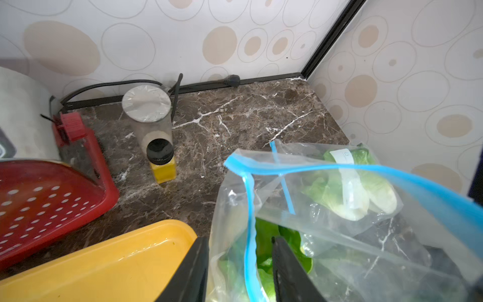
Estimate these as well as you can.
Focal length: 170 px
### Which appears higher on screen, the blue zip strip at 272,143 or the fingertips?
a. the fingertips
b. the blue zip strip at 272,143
b

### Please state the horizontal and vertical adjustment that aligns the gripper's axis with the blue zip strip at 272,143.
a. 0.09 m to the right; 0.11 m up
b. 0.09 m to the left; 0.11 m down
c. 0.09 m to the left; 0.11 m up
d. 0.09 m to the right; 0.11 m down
d

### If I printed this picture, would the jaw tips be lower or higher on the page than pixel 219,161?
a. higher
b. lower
b

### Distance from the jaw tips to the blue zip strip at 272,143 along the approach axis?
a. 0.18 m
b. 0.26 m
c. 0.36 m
c

